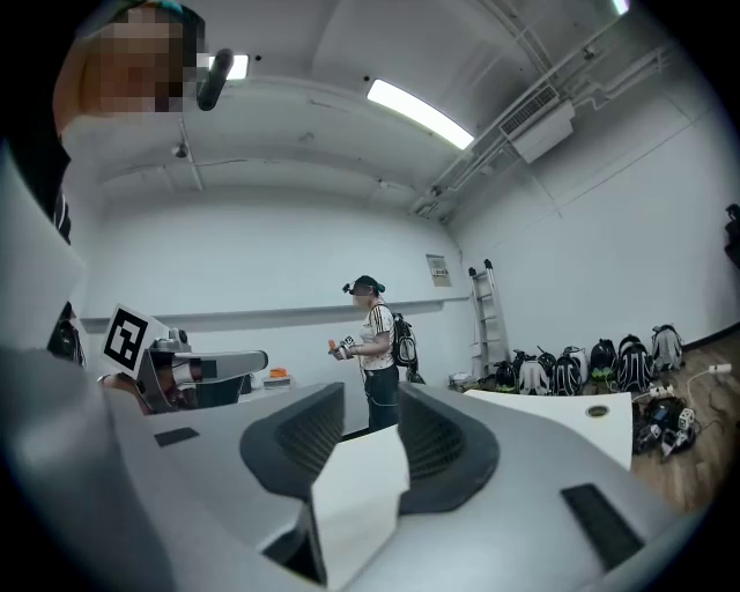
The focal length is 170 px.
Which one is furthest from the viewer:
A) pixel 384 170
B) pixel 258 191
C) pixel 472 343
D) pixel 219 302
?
pixel 472 343

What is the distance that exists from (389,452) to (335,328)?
60.40 inches

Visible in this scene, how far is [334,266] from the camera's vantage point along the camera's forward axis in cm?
192.6

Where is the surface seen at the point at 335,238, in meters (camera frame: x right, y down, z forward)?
(-0.433, -0.685, 2.036)

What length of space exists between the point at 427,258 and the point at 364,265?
1.076 meters

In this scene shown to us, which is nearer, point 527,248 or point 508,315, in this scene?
point 527,248

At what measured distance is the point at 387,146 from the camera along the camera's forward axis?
183.0 cm

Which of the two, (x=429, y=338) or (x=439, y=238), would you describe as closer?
(x=429, y=338)

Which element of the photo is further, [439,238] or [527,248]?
[439,238]

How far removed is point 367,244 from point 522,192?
2.424 m

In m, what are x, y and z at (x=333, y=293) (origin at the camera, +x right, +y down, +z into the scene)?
(-0.406, -0.024, 1.835)

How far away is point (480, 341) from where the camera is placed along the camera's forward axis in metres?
2.479

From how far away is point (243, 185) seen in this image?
170.4cm

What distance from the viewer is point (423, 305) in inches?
93.44

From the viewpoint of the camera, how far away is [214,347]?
129.9 cm

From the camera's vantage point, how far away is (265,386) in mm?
1325

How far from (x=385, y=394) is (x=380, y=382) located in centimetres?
8.6

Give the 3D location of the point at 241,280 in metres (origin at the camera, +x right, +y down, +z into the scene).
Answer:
(-1.278, -0.147, 1.480)

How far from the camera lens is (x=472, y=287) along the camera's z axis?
8.862ft

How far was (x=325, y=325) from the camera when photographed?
5.944 ft

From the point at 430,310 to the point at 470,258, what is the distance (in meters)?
1.285

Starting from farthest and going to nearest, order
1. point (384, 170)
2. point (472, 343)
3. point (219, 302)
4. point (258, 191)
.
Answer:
point (472, 343) → point (384, 170) → point (258, 191) → point (219, 302)

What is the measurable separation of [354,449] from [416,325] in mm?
1946
